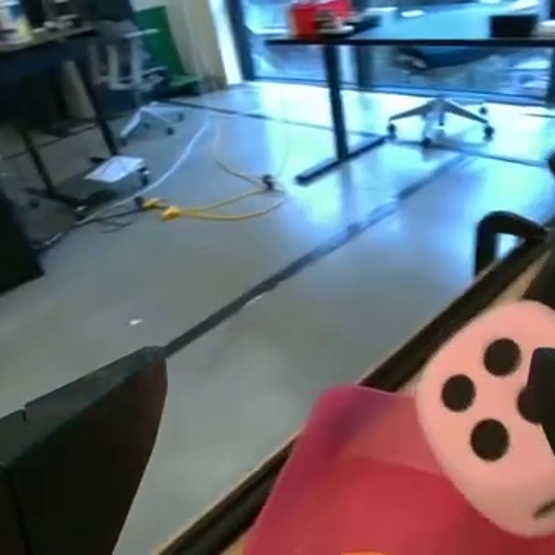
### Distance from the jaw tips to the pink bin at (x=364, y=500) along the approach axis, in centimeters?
19.7

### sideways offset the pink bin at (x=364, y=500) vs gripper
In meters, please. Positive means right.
0.040

